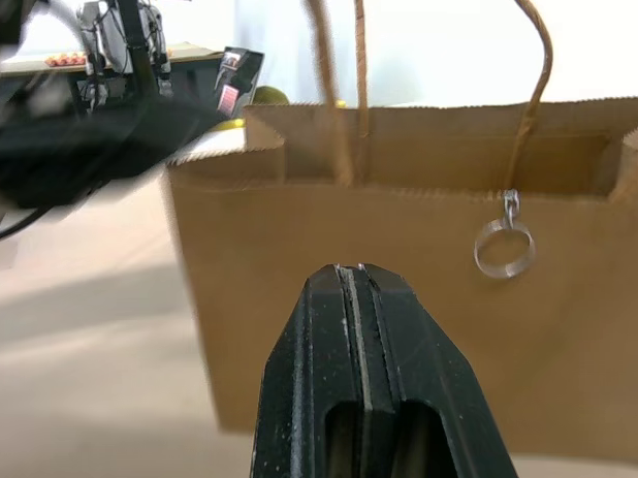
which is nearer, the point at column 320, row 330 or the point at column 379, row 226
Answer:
The point at column 320, row 330
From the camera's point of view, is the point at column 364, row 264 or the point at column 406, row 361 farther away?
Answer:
The point at column 364, row 264
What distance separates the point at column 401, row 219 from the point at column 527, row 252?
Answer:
4.3 centimetres
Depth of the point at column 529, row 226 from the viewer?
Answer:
12.9 centimetres
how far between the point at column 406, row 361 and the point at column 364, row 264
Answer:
2.9 centimetres
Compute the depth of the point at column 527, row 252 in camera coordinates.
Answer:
13.4 centimetres
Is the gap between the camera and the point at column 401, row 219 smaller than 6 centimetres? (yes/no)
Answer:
No
